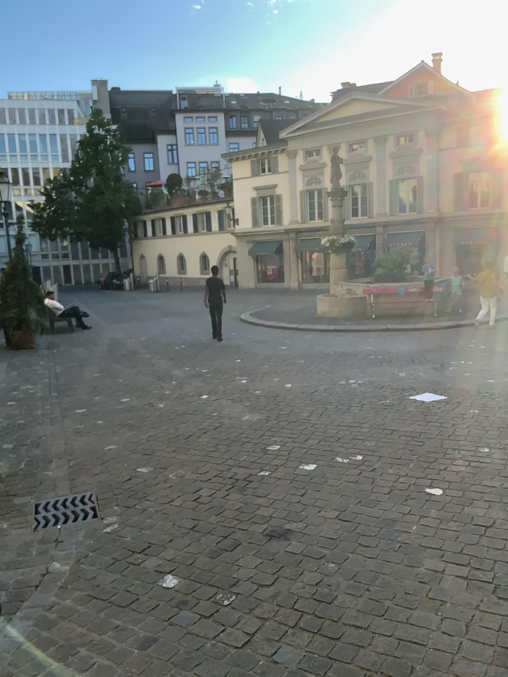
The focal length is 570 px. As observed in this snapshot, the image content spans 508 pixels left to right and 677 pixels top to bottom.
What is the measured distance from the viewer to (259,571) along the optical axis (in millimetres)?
2549

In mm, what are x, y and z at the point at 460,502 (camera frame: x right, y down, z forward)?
(1168, 965, 3193)

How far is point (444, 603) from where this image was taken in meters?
2.26

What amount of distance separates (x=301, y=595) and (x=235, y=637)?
370 mm

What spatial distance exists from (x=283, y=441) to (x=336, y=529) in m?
1.57

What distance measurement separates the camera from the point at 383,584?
240cm

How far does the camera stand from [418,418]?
16.0 feet

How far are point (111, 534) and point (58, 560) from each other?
33cm

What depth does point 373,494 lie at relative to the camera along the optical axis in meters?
3.36

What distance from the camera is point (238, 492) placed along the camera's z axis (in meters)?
3.51

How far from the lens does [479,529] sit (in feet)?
9.43

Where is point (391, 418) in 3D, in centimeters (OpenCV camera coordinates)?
(121, 76, 493)

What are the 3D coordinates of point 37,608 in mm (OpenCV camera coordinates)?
(-886, 1138, 2328)

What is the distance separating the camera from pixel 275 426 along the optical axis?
16.2ft

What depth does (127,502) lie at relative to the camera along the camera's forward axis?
345cm

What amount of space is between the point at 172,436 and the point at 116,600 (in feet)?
7.83
